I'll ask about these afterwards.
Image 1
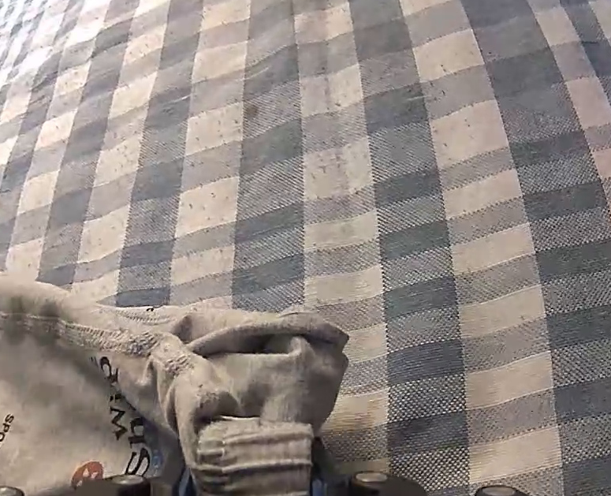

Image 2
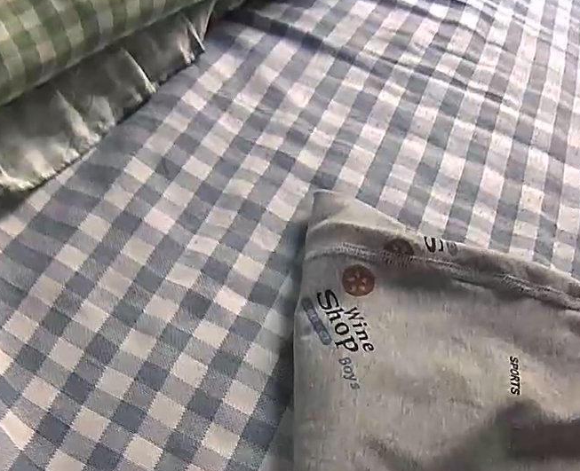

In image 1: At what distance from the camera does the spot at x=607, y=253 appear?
18.8 cm
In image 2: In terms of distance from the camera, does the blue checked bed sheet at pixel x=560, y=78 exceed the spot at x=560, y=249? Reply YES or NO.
YES
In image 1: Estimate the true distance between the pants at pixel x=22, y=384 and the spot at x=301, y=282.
11.5 cm
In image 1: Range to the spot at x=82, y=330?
18.1 cm
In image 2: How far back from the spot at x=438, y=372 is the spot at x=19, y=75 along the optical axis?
5.1 cm
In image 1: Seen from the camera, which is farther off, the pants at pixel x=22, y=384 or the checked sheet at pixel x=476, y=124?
the checked sheet
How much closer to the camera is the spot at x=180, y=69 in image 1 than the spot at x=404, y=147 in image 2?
12.3 cm
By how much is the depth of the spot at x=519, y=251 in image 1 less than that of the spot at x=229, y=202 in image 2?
19.4 cm
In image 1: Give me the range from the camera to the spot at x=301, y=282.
23.1 cm
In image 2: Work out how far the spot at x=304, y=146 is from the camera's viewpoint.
43.6 cm
